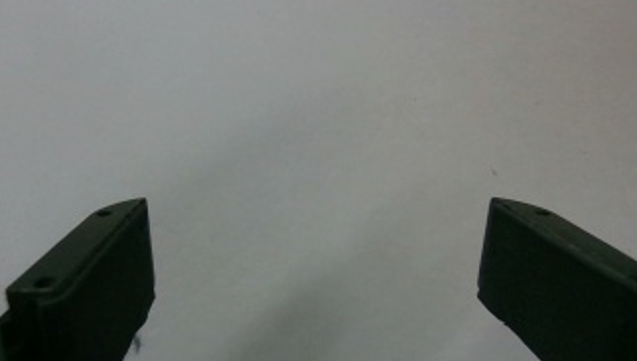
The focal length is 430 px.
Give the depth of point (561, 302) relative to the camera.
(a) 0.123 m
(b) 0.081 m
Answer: (b) 0.081 m
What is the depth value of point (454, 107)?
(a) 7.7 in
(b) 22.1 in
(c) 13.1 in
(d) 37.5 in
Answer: (a) 7.7 in
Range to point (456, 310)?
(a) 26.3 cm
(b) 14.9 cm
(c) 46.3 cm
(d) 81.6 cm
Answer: (b) 14.9 cm
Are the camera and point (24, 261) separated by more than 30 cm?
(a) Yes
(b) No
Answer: (b) No
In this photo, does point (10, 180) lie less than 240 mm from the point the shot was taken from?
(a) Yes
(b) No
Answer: (a) Yes
